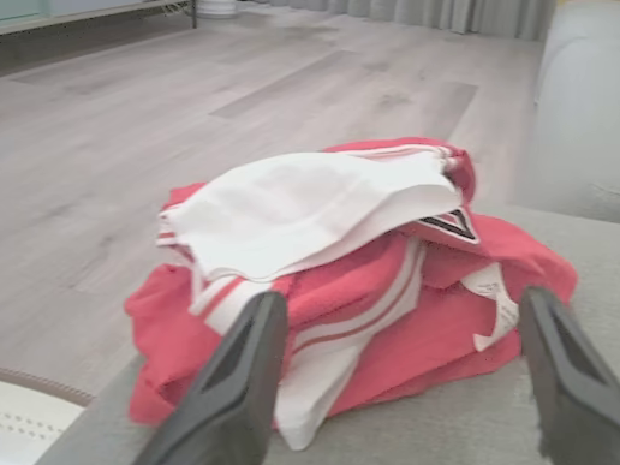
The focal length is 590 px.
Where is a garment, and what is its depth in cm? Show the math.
Location: (343, 226)
Edges: (283, 156), (374, 401)
Apparent size = √((374 - 283)² + (401 - 156)²) = 261 px
True size ≈ 12.2 cm
Depth = focal length · true size / apparent size = 590 · 12.2 / 261 = 27.6 cm
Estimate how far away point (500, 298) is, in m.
0.298
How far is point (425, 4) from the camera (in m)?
3.690
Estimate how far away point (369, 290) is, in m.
0.244
